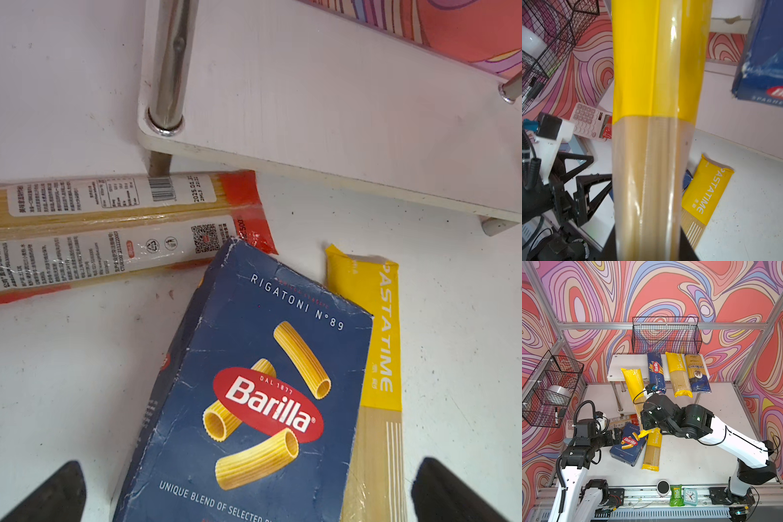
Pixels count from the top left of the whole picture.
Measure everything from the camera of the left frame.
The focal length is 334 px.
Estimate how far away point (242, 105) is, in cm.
29.9
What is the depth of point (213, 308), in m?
0.24
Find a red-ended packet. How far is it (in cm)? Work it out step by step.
Pixel: (71, 232)
Opposite edges: (74, 178), (81, 284)
Apparent size = √((81 - 74)² + (284 - 178)²) = 106 px
Real size ≈ 8.1 cm
Distance from the camera = focal length · real size / apparent size = 334 · 8.1 / 106 = 25.5 cm
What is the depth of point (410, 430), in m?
0.35
